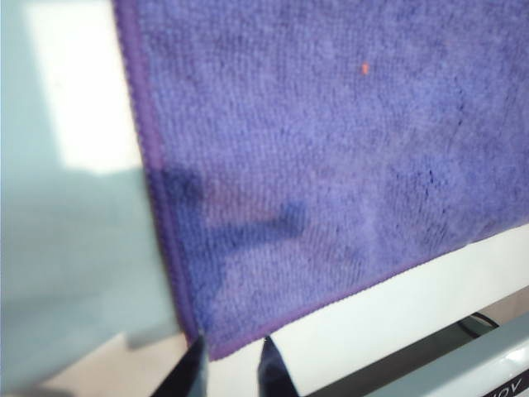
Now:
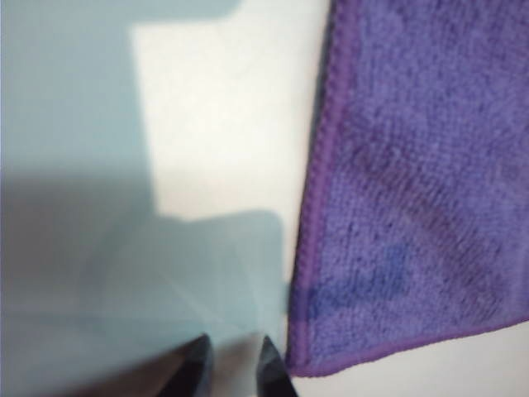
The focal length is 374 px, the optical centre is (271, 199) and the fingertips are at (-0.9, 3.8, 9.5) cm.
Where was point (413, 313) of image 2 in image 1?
[290, 291]
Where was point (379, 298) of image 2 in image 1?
[253, 287]
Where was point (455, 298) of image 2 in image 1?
[322, 271]
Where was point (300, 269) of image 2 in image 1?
[174, 284]
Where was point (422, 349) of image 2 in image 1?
[308, 317]
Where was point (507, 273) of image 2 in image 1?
[355, 243]
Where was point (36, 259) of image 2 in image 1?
out of view
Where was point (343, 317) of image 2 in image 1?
[228, 309]
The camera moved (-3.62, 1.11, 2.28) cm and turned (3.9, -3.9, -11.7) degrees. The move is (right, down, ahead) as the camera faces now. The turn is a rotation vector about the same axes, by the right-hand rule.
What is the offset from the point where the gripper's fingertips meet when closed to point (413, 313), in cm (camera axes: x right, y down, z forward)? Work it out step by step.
Same point in image 1: (290, 291)
Lens distortion: small
With the camera's turn undone = (290, 291) rotated by (-3.9, 3.9, 11.7) degrees = (294, 323)
Shift in x = 294 − 413 = -119 px
Pixels from centre = 294 − 271 = 23 px
Depth = (focal length × move right − pixels from centre × move ahead) / shift = (374 × (-3.62) − 23 × 2.28) / (-119) = (-1353.88 − 52.44) / (-119) = -1406.32 / (-119) = 11.8 cm
Right of the camera = (x − centre x) × depth / focal length = (413 − 271) × 11.8 / 374 = 4.5 cm
Down from the camera = (y − centre y) × depth / focal length = (313 − 199) × 11.8 / 374 = 3.6 cm
Offset = (right, down, depth) − fingertips = (4.5, 3.6, 11.8) − (-0.9, 3.8, 9.5) = (5.4, -0.2, 2.3) cm
Between the fingers? no
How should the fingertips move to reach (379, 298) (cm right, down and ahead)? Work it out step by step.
Same point in image 1: (253, 287)
Lens distortion: small
With the camera's turn undone = (253, 287) rotated by (-3.9, 3.9, 11.7) degrees = (258, 311)
Shift in x = 258 − 379 = -121 px
Pixels from centre = 258 − 271 = -13 px
Depth = (focal length × move right − pixels from centre × move ahead) / shift = (374 × (-3.62) − (-13) × 2.28) / (-121) = (-1353.88 − (-29.64)) / (-121) = -1324.24 / (-121) = 10.9 cm
Right of the camera = (x − centre x) × depth / focal length = (379 − 271) × 10.9 / 374 = 3.1 cm
Down from the camera = (y − centre y) × depth / focal length = (298 − 199) × 10.9 / 374 = 2.9 cm
Offset = (right, down, depth) − fingertips = (3.1, 2.9, 10.9) − (-0.9, 3.8, 9.5) = (4.0, -0.9, 1.4) cm
Between the fingers? no
